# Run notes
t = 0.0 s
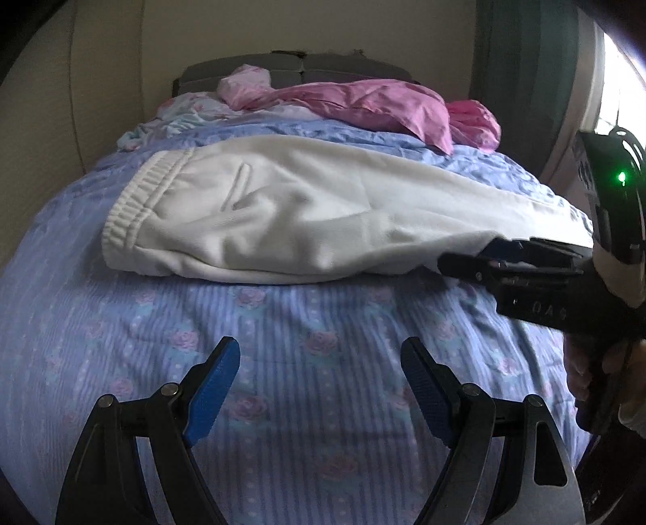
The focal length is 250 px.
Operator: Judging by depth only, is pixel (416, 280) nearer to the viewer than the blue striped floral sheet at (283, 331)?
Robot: No
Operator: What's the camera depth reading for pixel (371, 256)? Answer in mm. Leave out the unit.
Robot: 194
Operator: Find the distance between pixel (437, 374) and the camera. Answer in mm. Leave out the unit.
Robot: 80
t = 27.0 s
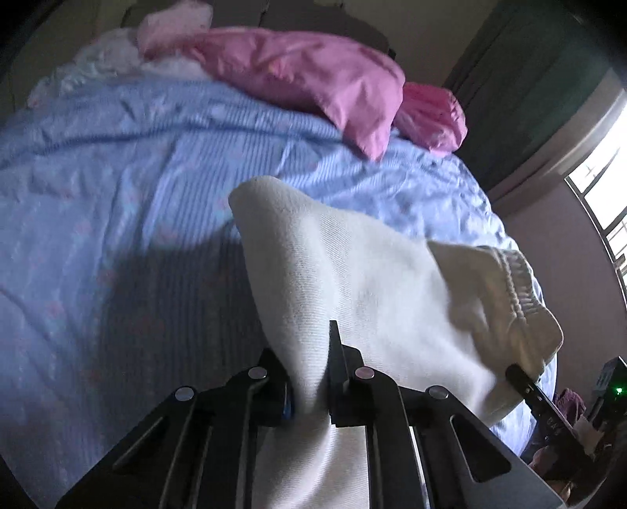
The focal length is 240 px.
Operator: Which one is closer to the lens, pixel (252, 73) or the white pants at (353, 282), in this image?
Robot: white pants at (353, 282)
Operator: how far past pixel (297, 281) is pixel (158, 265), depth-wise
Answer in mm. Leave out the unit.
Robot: 76
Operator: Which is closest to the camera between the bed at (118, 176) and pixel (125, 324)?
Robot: pixel (125, 324)
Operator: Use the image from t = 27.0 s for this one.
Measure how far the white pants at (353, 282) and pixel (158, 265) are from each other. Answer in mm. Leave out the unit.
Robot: 157
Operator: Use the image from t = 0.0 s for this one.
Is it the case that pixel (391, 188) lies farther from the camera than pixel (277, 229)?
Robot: Yes
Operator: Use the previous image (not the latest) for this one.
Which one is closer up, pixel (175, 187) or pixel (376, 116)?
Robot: pixel (175, 187)
